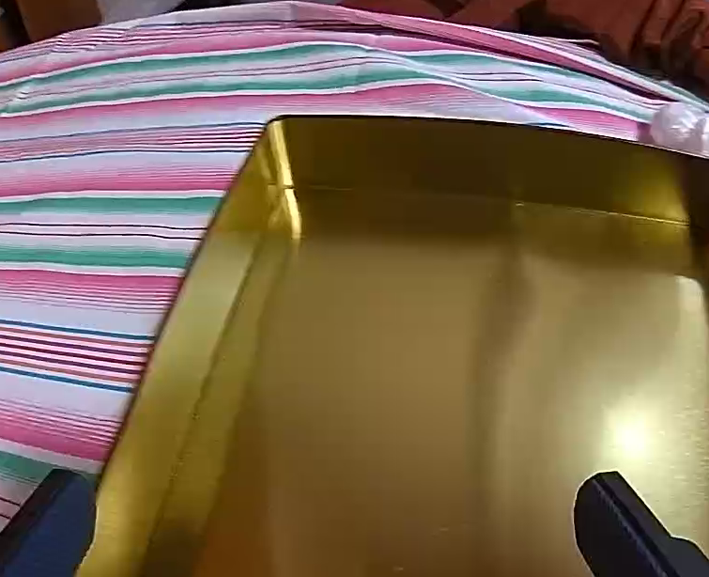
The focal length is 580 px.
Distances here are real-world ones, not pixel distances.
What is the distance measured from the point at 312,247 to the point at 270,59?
0.720 feet

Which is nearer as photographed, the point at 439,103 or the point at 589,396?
the point at 589,396

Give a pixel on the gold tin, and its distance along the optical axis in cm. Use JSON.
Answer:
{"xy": [487, 362], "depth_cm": 25.7}

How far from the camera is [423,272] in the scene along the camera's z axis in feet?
0.956

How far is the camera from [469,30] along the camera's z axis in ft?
1.426

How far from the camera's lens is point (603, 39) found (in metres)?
0.422

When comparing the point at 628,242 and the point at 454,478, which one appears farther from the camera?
the point at 628,242

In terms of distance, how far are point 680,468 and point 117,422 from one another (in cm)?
25.8

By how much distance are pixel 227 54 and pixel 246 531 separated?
1.278 ft

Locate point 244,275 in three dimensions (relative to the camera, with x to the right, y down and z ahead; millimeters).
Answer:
(-56, -6, 290)

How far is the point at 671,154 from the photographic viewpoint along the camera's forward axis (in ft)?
0.883

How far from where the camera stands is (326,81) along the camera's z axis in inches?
16.35

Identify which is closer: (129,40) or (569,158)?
(569,158)

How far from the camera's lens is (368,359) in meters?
0.262

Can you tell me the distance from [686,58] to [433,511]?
1.300 feet

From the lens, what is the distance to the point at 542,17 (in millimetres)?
455

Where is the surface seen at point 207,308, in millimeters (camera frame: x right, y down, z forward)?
(-66, 9, 251)

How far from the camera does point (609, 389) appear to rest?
244mm
